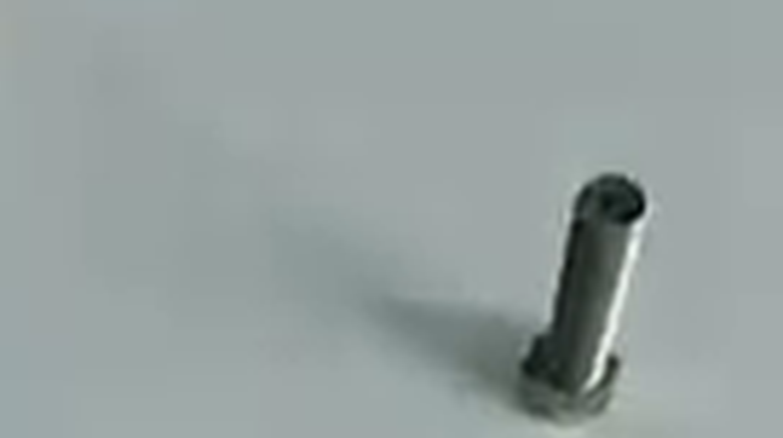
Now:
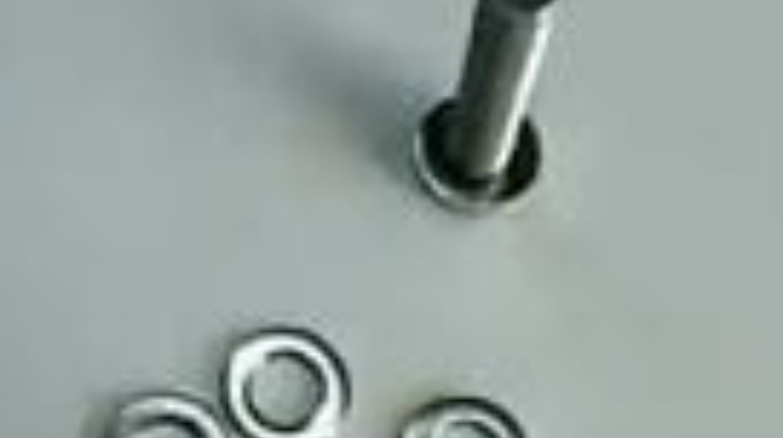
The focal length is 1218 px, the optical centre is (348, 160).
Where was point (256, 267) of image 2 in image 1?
out of view
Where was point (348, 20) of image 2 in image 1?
[418, 269]
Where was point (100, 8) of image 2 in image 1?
[177, 289]
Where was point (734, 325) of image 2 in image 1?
out of view
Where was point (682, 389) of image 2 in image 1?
out of view
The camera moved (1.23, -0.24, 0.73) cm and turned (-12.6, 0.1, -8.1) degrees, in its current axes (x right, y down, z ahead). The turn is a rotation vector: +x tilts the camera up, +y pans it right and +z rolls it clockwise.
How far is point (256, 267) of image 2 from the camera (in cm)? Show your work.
In image 1: out of view, so can't triangulate
Estimated depth ≈ 18.9 cm
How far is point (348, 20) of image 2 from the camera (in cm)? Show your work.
In image 1: (418, 269)
Lens distortion: small
Corrected for the turn = (418, 269) rotated by (12.6, -0.1, 8.1) degrees = (419, 10)
Shift in x = 419 - 348 = 71 px
Pixels from centre = 419 - 348 = 71 px
Depth = (focal length * move right - pixels from centre * move ahead) / shift = (1218 * 1.23 - 71 * 0.73) / 71 = (1498.14 - 51.83) / 71 = 1446.31 / 71 = 20.4 cm
